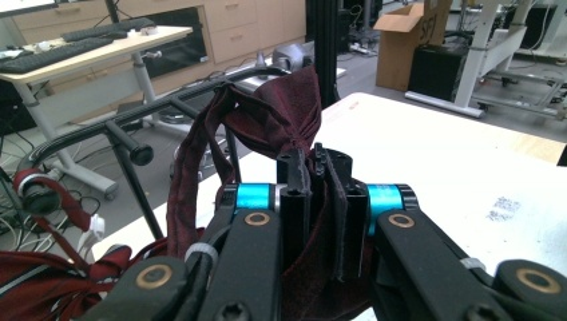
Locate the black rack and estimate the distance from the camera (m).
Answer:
(125, 138), 0.166 m

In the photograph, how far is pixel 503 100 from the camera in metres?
1.839

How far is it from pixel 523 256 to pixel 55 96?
180.9cm

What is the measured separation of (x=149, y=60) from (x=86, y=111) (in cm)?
88.9

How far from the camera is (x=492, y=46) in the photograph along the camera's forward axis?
5.718 ft

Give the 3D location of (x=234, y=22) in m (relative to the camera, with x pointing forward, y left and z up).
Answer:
(2.678, 0.454, 1.281)

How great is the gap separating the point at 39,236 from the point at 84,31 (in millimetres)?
992

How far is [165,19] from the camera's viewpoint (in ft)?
7.303

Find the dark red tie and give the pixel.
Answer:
(281, 121)

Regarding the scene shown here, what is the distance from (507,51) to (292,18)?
203.1 centimetres

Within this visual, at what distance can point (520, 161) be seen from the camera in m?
0.420

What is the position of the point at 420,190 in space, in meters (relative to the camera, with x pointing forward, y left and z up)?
(0.385, -0.182, -0.040)

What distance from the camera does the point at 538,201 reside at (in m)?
0.355

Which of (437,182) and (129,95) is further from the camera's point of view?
(129,95)

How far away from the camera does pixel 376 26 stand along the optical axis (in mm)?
1957

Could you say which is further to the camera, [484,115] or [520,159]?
[484,115]

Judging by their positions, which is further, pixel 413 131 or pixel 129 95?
pixel 129 95

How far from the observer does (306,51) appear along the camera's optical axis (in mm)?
2469

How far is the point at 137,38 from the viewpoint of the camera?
1.359 m
